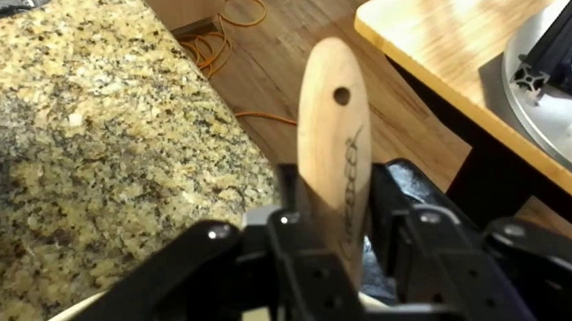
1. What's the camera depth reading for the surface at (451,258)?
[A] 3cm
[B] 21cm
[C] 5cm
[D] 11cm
[D]
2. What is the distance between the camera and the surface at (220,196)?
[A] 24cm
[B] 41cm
[B]
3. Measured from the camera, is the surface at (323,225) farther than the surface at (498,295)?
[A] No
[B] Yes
[B]
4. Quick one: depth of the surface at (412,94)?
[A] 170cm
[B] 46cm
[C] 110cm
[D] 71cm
[A]
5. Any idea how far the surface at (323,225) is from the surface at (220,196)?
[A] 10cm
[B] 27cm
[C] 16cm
[B]
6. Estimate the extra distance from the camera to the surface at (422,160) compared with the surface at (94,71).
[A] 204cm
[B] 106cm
[B]
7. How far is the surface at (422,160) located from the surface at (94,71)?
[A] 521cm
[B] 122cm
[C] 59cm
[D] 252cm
[B]
